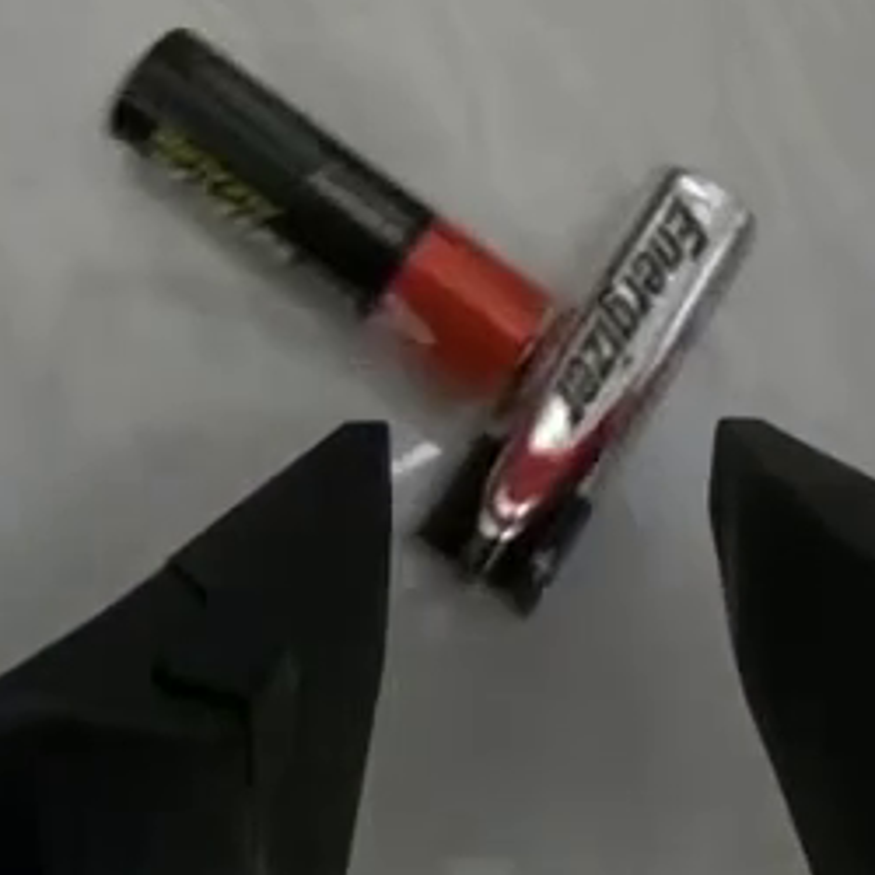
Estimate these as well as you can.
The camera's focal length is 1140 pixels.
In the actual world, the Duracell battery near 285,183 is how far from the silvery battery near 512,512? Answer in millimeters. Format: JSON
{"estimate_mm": 43}
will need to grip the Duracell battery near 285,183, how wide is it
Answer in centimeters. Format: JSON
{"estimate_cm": 1.3}
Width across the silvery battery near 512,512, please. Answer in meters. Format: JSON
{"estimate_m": 0.014}
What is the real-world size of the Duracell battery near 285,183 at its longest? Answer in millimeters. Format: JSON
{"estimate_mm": 52}
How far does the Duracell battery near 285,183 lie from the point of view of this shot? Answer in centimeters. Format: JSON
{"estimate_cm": 12.2}
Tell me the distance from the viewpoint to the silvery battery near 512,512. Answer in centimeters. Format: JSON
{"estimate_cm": 12.2}
